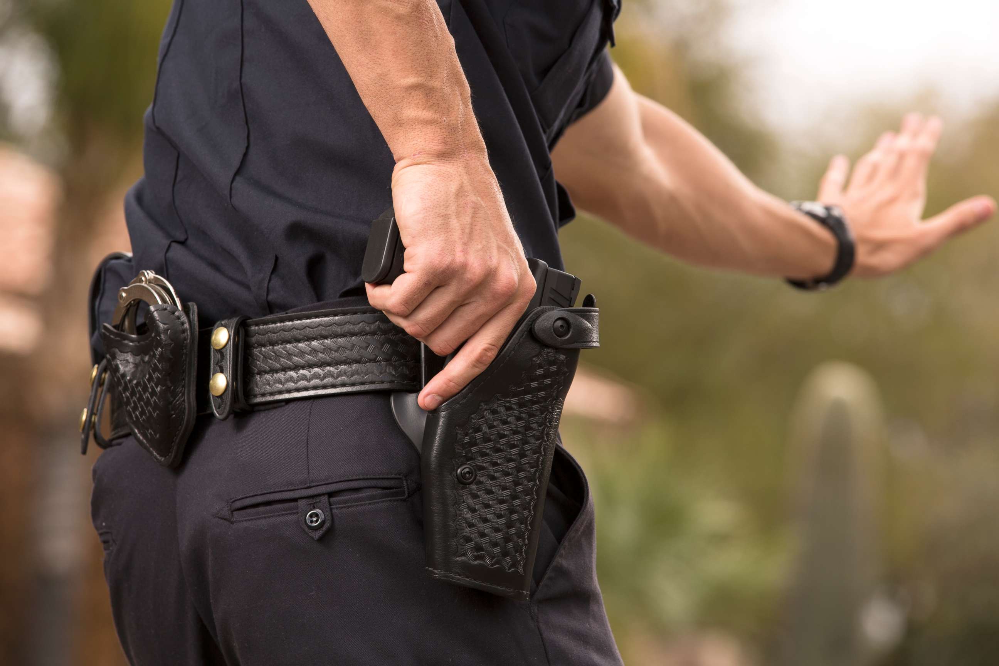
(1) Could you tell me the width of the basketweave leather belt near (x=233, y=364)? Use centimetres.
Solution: About 5.4 centimetres, judging by the image.
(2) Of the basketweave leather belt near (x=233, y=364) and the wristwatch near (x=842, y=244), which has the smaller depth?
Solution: Closer: the basketweave leather belt
